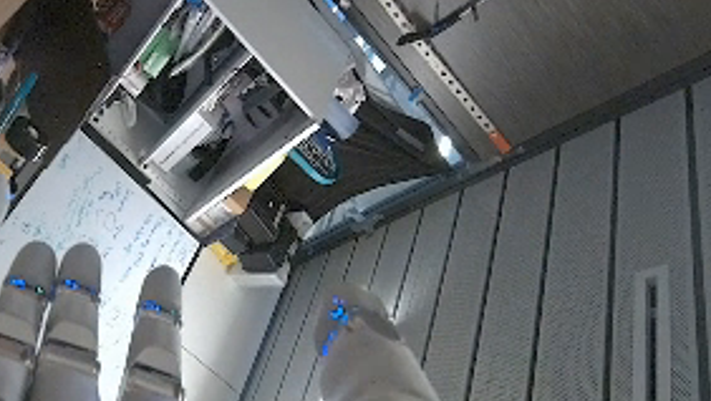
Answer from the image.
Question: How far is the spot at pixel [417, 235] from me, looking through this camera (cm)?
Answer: 242.2

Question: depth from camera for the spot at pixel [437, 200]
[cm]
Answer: 248.0

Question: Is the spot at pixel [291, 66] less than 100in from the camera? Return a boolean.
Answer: True

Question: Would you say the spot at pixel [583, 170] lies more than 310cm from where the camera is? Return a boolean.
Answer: False

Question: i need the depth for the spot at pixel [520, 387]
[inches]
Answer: 67.3

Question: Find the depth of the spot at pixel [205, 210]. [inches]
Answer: 83.4

